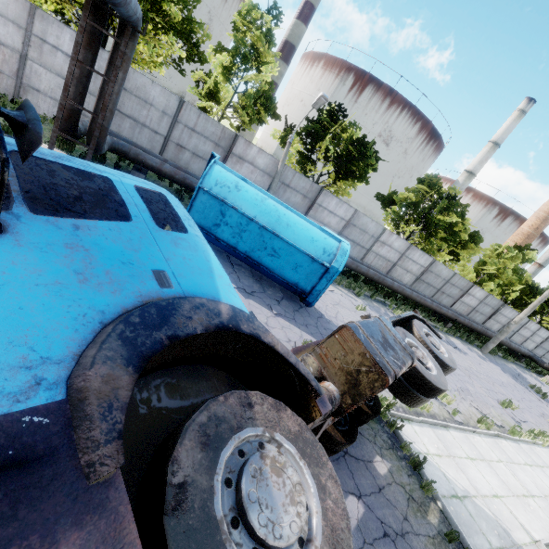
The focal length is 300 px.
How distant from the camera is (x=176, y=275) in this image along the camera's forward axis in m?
2.27

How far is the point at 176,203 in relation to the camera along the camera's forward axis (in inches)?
124

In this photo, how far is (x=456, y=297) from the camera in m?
26.2

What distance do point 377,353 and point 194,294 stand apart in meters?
2.24

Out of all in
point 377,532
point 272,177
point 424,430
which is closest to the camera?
point 377,532

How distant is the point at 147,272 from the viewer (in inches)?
82.8

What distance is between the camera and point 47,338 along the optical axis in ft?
4.49

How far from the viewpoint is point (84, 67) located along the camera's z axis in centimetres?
886

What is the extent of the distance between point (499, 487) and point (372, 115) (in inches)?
3452

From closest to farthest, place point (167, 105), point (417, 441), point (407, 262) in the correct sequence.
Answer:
point (417, 441) → point (167, 105) → point (407, 262)

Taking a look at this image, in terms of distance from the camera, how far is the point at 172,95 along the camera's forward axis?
13676 millimetres

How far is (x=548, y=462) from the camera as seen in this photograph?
1181cm

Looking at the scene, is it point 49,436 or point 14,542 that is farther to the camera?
point 49,436

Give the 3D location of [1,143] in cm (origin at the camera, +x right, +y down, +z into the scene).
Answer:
(-137, -66, 150)

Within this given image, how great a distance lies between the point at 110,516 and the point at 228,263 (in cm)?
989

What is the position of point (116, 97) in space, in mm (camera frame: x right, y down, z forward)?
(-4993, -5570, 9465)

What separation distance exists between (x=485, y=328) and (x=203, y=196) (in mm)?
27710

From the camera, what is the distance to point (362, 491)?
5.56 m

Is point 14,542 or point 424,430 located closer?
point 14,542

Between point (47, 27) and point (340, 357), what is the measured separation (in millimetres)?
16473

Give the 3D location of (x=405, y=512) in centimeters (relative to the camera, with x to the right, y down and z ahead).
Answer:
(256, 465, 571)

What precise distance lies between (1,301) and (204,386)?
4.61 ft

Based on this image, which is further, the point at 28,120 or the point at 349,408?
the point at 349,408
